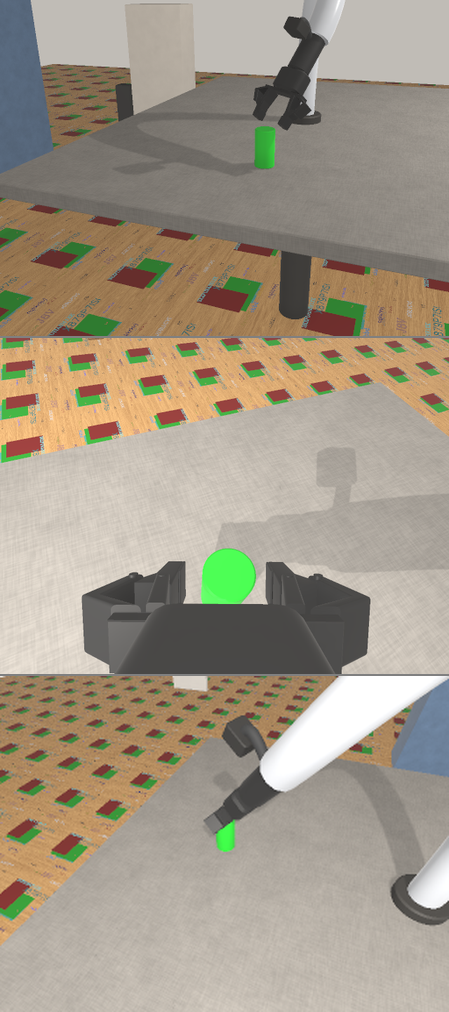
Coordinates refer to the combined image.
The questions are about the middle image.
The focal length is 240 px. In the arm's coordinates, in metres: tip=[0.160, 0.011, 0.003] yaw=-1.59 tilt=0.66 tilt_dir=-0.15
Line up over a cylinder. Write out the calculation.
Cylinder: at (227, 577)
Where the gripper would land, going straight down: (224, 583)
Offset right in the picture ≈ 0.003 m
Offset up in the picture ≈ 0.004 m
Picture right, in the arm's axes = (cos(yaw), sin(yaw)) = (cos(-1.59), sin(-1.59)) = (-0.019, -1.000)
Picture up, in the arm's axes = (-sin(yaw), cos(yaw)) = (1.000, -0.019)
Move = offset right × picture right + offset up × picture up = 0.003 × (-0.019, -1.000) + 0.004 × (1.000, -0.019) = (0.004, -0.003) m
New position = tip + move = (0.160, 0.011) + (0.004, -0.003) = (0.164, 0.008) m
Length of the move = √(0.004² + (-0.003)²) = 0.005 m
Lined up to begin with (within 0.02 m)? 0.005 < 0.02, so yes
